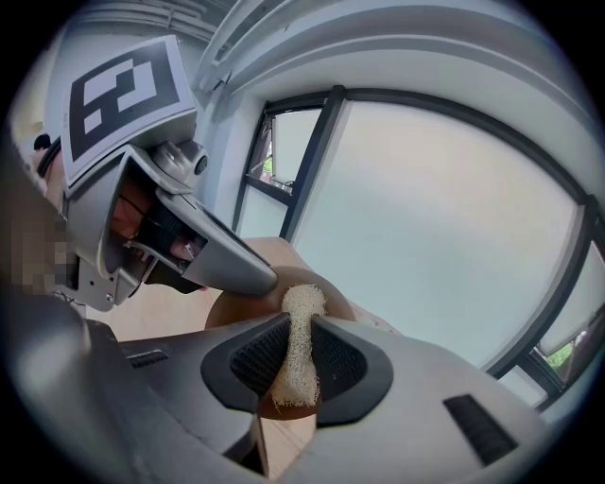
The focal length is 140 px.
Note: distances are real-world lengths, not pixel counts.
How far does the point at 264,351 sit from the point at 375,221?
0.793m

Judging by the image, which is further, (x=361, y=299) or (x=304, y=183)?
(x=304, y=183)

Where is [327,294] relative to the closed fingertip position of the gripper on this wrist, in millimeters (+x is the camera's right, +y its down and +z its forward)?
(29, -5, 14)

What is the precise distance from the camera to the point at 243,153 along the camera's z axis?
1.331 meters

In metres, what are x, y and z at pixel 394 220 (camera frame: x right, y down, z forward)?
(0.473, -0.101, 0.656)

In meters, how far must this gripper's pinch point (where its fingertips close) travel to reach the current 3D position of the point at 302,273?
0.033

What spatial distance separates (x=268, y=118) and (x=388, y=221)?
5.040ft

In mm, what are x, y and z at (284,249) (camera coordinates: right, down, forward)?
(-86, 40, 650)

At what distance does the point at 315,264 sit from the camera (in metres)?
1.015

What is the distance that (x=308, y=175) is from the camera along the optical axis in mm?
891

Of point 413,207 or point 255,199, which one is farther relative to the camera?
point 255,199

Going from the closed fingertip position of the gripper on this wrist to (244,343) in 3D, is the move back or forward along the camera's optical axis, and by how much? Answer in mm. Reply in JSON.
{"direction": "back", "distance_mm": 49}

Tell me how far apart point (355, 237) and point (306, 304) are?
2.495 feet

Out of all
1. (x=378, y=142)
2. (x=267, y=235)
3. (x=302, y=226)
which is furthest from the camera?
(x=267, y=235)

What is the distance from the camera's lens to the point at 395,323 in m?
0.659

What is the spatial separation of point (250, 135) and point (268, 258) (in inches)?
57.24

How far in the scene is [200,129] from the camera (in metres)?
1.283

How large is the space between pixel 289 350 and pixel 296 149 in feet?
4.624

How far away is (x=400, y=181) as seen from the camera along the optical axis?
24.30 inches

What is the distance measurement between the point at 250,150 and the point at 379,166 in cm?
133.7

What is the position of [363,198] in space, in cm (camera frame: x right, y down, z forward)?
(34.5, -24.0, 75.6)

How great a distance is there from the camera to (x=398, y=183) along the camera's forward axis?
0.624 m

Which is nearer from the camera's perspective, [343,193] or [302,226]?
[343,193]

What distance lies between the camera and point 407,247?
62.1 centimetres

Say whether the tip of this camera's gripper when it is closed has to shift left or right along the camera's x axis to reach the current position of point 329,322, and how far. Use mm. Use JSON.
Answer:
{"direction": "right", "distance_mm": 25}

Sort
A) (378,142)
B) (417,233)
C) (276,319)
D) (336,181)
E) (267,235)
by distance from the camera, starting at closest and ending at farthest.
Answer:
(276,319)
(417,233)
(378,142)
(336,181)
(267,235)

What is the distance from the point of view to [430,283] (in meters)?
0.548
